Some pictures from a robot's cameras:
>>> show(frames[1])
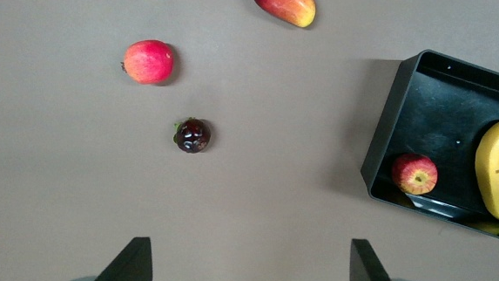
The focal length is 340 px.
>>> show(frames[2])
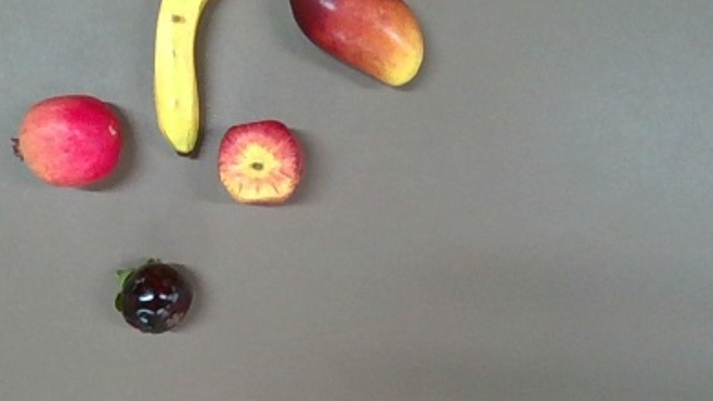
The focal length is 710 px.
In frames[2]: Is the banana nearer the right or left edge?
Left
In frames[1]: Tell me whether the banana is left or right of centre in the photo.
Right
